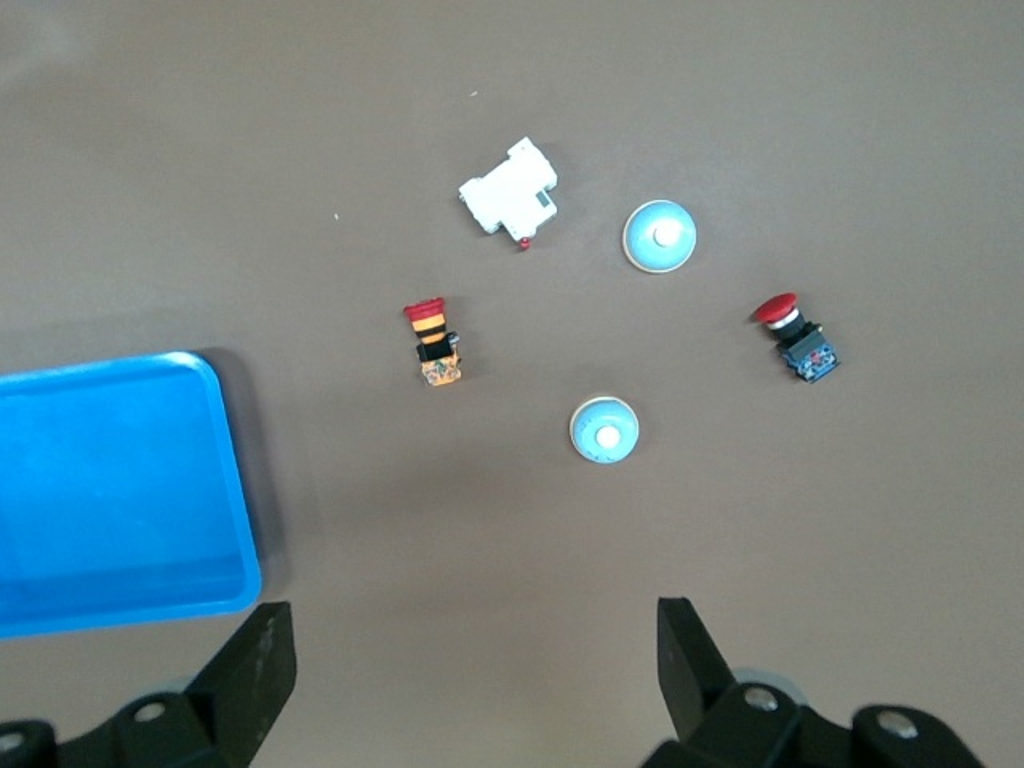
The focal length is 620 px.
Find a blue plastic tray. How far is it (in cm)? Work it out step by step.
Position in the image: (125, 528)
Edge pixels: (103, 361), (132, 620)
Span in pixels = √((132 − 103)² + (620 − 361)²) = 261 px
Actual span ≈ 26.2 cm
Distance from the camera = focal length × actual span / span in pixels = 620 × 26.2 / 261 = 62.2 cm
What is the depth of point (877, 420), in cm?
57.8
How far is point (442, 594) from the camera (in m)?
0.629
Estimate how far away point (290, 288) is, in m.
0.585
